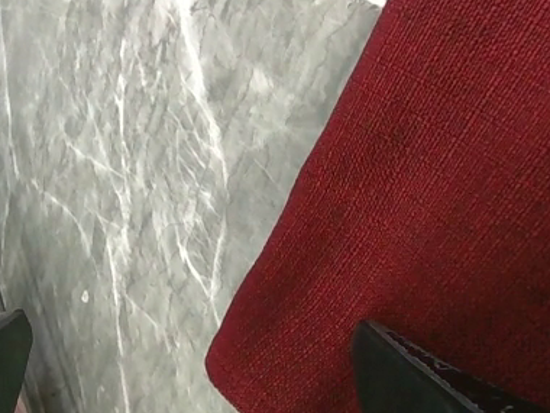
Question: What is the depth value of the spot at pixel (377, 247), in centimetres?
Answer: 14.7 cm

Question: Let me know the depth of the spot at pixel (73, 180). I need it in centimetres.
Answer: 28.5 cm

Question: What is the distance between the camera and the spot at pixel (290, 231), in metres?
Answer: 0.162 m

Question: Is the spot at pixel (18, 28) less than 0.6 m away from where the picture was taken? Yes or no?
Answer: yes

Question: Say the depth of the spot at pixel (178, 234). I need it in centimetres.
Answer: 21.9 cm

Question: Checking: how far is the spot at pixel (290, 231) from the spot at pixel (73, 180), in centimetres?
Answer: 16.5 cm

